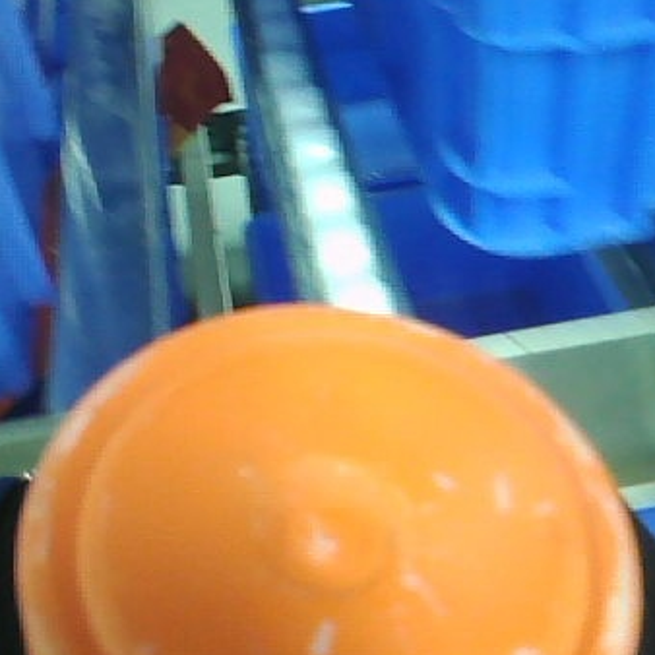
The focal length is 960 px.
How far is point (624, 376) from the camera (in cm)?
31.1
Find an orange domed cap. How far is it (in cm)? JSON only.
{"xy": [330, 518], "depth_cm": 7.9}
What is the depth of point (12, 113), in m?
0.346
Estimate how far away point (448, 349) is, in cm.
9.3
